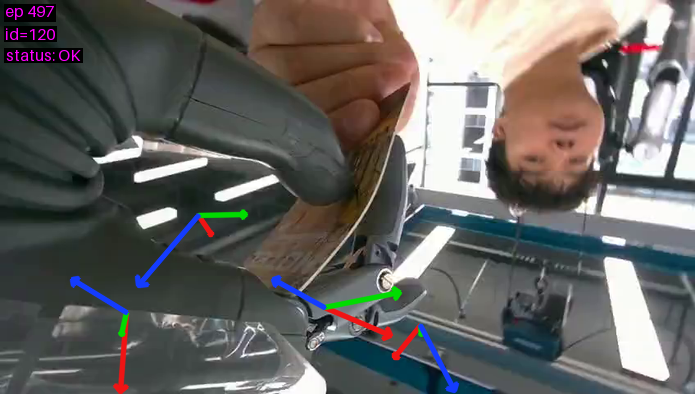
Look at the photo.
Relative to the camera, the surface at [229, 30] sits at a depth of 915 millimeters.
